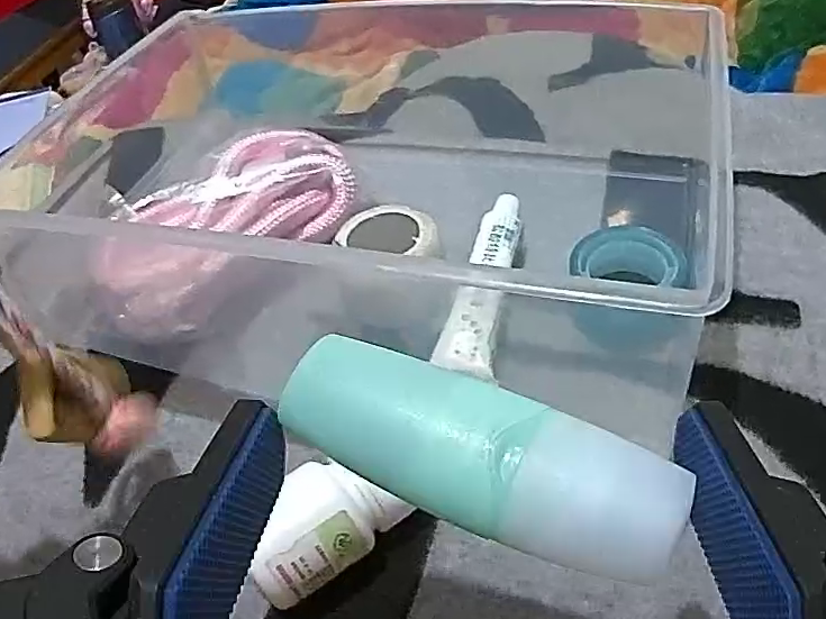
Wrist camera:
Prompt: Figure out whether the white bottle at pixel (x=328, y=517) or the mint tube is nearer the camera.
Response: The mint tube

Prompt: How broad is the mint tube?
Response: 2.2 cm

